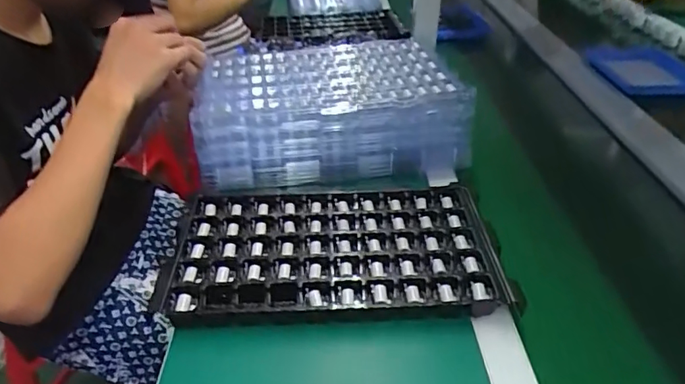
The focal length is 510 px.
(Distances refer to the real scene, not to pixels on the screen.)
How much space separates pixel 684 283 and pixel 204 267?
123.8 centimetres

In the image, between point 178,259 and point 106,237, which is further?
point 106,237

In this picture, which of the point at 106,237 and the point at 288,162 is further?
the point at 106,237

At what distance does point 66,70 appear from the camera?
69.6cm

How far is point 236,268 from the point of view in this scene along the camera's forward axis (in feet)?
1.760

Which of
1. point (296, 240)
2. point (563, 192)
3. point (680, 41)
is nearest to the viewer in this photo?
point (296, 240)

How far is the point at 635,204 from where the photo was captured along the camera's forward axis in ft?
4.354

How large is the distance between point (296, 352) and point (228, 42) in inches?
42.21

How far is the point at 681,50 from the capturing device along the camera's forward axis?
115.5 cm

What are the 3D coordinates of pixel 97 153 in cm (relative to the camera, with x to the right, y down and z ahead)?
(-25.4, -4.0, 53.0)

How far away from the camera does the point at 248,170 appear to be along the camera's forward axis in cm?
66.4

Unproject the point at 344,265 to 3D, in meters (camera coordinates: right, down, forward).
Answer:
(0.002, 0.078, 0.543)

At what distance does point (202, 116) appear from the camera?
64.1 centimetres

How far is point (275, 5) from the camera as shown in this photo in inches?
50.90

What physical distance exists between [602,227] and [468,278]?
3.435 feet

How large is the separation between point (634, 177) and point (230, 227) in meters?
1.185

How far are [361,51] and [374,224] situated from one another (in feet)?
1.003

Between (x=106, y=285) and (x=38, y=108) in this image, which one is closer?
(x=38, y=108)

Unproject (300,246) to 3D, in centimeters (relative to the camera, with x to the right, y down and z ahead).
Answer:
(-4.7, 6.1, 57.1)

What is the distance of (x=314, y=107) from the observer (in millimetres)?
643

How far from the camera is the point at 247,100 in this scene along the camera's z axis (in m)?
0.664

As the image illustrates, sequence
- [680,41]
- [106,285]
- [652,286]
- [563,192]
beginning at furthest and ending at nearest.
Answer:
[563,192]
[652,286]
[680,41]
[106,285]

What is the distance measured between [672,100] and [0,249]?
3.794ft
